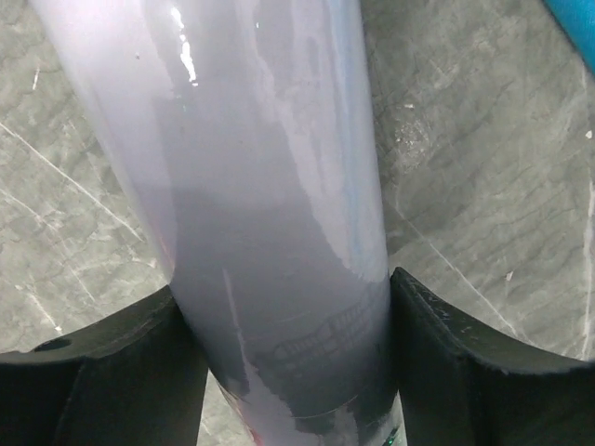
Operator: What depth does the camera see point column 27, row 204 at?
A: 90 mm
B: 154 mm
Robot: B
Operator: depth of point column 325, row 125
A: 153 mm
B: 38 mm
C: 77 mm
D: 19 mm
Robot: C
Operator: Which has the larger distance to the camera, point column 246, row 347 or point column 564, row 259?
A: point column 246, row 347
B: point column 564, row 259
Robot: B
Operator: Distance of point column 230, row 347 from camera < 40 mm?
A: Yes
B: No
Robot: B
Operator: In terms of distance to the camera, which is greater: point column 210, row 231 or point column 44, row 153?
A: point column 210, row 231
B: point column 44, row 153
Robot: B
